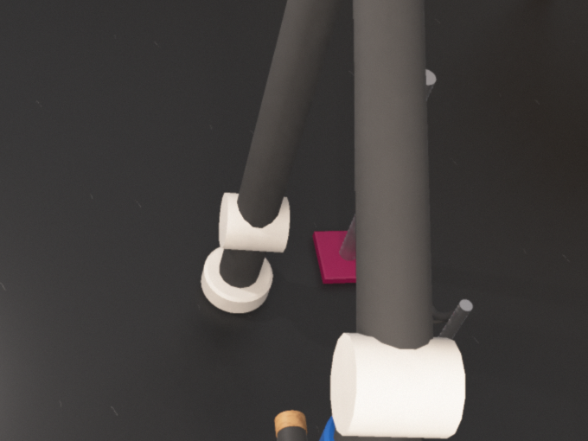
From the surface at (x=463, y=8), how far is the surface at (x=15, y=104)? [meters] -> 0.80
From where this photo was taken, how far away is the surface at (x=231, y=302)? [meters] -> 1.37
Camera distance of the surface at (x=277, y=9)? [meters] -> 1.76
Determine the distance from the surface at (x=277, y=9) to the surface at (x=72, y=152). [meters] -> 0.47
What's the camera depth reading for the surface at (x=325, y=208)? [meters] -> 1.53
Between the surface at (x=367, y=176) and the surface at (x=325, y=208), what's the distance? [meters] -> 0.77
Is it more than 0.66 meters from the camera to the surface at (x=15, y=104)? True or false? -> True
